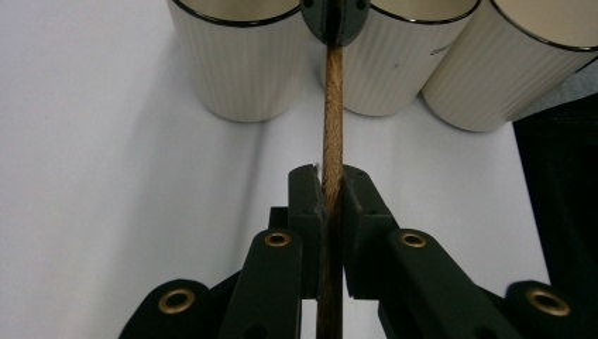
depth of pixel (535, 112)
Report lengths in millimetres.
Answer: 329mm.
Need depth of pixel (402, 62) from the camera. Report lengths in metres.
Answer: 0.19m.
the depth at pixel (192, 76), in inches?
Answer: 9in.
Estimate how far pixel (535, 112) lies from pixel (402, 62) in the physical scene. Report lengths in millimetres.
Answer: 234mm.
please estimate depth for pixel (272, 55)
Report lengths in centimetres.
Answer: 18cm.
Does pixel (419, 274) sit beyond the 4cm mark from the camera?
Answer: Yes.
